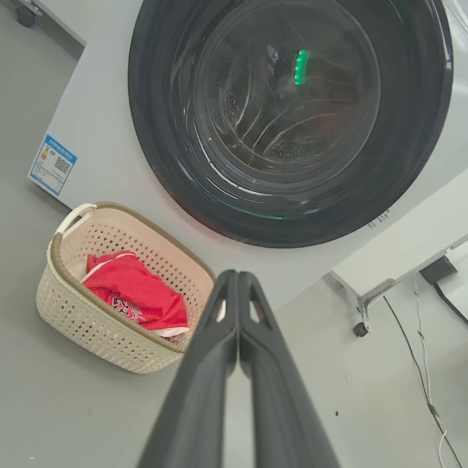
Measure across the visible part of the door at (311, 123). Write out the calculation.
Physical size ~ 42.8 cm
Edge pixels: (134, 123), (442, 123)
Size in the image = 442 - 134 = 308 px
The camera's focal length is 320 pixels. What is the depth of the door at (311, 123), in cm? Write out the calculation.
Distance = focal length * physical size / size in the image = 320 * 42.8 / 308 = 44.5 cm
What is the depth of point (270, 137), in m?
0.511
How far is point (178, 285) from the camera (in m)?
0.603
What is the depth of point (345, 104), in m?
0.460
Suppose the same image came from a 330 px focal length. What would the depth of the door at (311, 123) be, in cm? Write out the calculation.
Distance = focal length * physical size / size in the image = 330 * 42.8 / 308 = 45.9 cm
